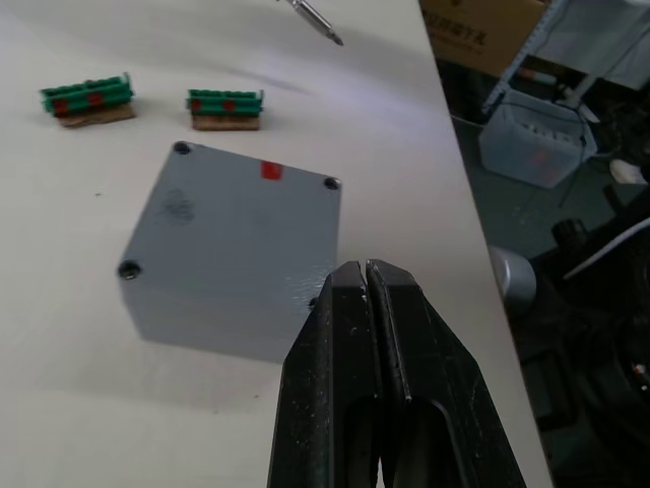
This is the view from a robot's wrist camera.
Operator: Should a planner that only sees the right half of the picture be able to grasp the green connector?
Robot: no
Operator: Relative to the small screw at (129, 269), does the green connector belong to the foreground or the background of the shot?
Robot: the background
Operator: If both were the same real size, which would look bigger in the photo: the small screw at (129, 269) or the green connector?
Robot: the small screw
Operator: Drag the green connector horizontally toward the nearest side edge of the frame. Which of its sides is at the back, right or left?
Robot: right
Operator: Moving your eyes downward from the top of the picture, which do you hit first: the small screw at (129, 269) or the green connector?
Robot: the green connector
